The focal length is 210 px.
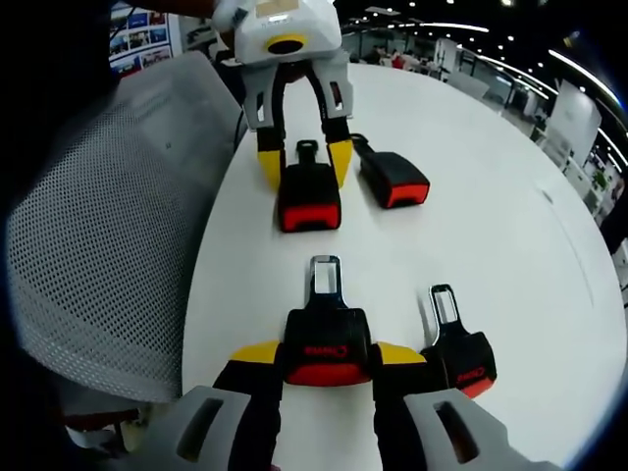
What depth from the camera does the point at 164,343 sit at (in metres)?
0.121

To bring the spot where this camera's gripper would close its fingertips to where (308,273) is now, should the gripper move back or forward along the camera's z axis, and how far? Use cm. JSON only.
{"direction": "forward", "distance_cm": 3.2}

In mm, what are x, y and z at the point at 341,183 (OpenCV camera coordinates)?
(22, -59, 201)

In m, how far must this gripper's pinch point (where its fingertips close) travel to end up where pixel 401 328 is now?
0.055

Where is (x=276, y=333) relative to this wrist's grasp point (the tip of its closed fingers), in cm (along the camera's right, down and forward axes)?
(-3.4, 0.0, 0.5)

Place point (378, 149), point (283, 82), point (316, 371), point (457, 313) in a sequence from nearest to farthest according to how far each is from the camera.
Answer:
1. point (316, 371)
2. point (457, 313)
3. point (283, 82)
4. point (378, 149)

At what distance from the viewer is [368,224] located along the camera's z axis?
185 millimetres

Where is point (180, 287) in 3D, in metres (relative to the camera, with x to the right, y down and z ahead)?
(-0.134, 0.044, 0.164)

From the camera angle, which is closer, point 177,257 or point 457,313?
point 457,313

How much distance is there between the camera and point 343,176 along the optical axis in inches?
7.73

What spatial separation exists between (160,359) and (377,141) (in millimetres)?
367

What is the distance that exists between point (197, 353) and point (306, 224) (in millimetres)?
136

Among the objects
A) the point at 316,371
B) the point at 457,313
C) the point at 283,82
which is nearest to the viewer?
the point at 316,371

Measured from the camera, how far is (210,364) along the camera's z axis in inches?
4.48

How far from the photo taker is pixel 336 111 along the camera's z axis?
6.32 inches

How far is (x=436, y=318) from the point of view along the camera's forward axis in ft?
0.395

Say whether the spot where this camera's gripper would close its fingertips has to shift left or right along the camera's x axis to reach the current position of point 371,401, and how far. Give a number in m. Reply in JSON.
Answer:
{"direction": "right", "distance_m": 0.029}

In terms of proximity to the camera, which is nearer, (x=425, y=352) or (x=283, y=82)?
(x=425, y=352)

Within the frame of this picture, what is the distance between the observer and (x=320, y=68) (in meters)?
0.134

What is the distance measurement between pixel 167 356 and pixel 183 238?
0.402ft

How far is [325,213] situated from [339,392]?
13.3 centimetres

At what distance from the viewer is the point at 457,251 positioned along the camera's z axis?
167mm

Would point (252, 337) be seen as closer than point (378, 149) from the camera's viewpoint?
Yes

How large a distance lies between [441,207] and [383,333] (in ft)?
0.502

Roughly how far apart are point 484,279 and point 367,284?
0.391 feet

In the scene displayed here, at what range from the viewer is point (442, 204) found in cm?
20.3

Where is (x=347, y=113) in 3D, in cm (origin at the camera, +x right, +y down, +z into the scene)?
(2.6, -11.7, 16.2)
